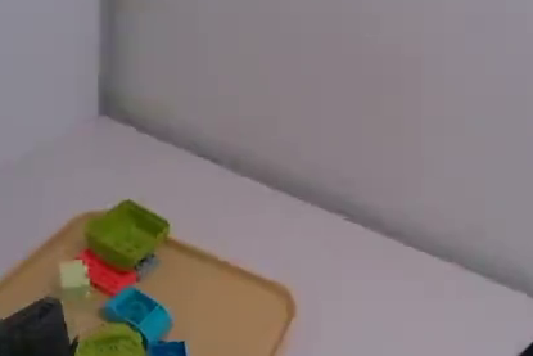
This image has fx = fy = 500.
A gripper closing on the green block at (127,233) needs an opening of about 2.6 inches.
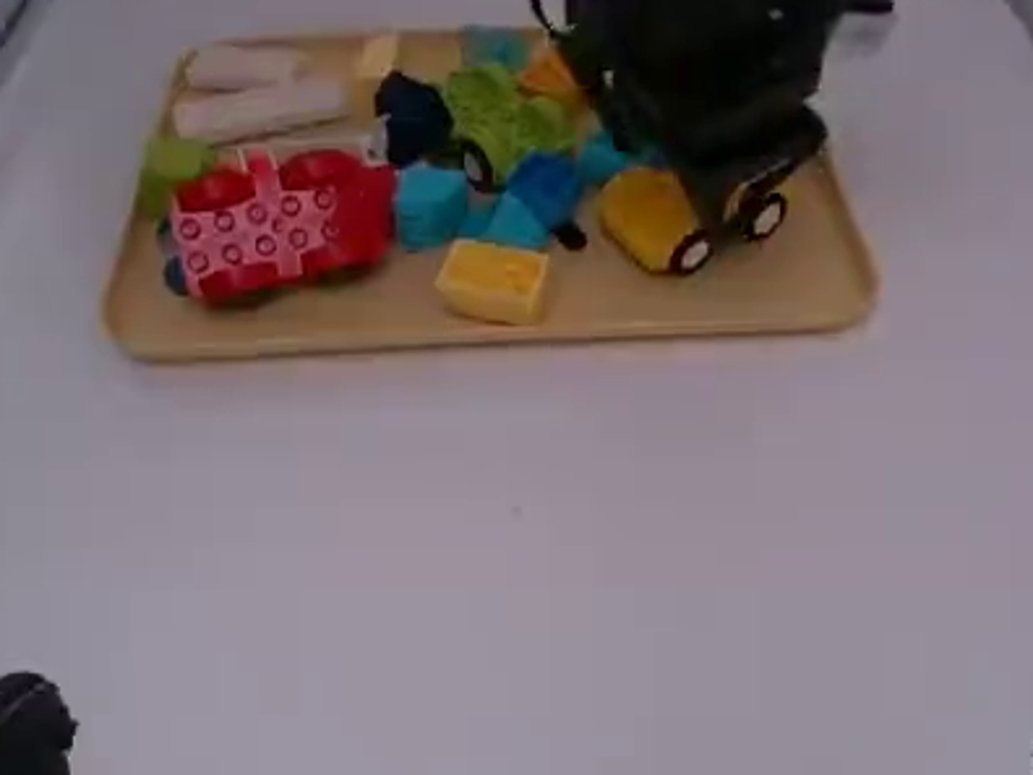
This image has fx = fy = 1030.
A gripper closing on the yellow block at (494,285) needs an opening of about 2.0 inches.
